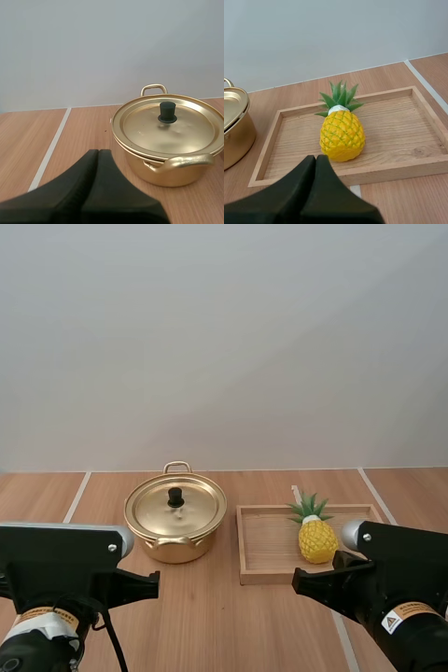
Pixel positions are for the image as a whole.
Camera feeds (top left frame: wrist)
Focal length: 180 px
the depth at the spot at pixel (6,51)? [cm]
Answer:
42.3 centimetres
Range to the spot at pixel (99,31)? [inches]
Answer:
15.4 inches
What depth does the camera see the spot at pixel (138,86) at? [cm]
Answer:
45.9 centimetres
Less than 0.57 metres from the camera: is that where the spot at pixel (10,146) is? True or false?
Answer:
true
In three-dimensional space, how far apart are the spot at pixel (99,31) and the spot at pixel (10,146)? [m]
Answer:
0.302 metres
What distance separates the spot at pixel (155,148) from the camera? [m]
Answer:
0.229 metres
